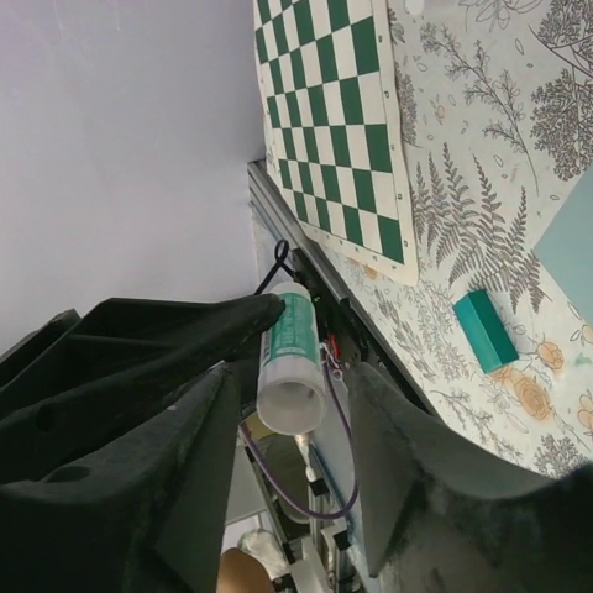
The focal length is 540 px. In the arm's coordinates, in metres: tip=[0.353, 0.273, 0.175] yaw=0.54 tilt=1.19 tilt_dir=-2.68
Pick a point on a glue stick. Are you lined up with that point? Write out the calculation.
Glue stick: pixel (289, 404)
Spot straight below the gripper: (293, 368)
Gap right in the picture ≈ 0.007 m
Gap up in the picture ≈ -0.006 m
Picture right, in the arm's axes = (cos(yaw), sin(yaw)) = (cos(0.54), sin(0.54)) = (0.858, 0.514)
Picture up, in the arm's axes = (-sin(yaw), cos(yaw)) = (-0.514, 0.858)
Move = gap right * picture right + gap up * picture up = 0.007 * (0.858, 0.514) + (-0.006) * (-0.514, 0.858) = (0.009, -0.002) m
Goal = tip + move = (0.353, 0.273) + (0.009, -0.002) = (0.362, 0.271) m
Distance to move = sqrt(0.009^2 + (-0.002)^2) = 0.009 m
Lined up (within 0.02 m)? 0.009 < 0.02, so yes
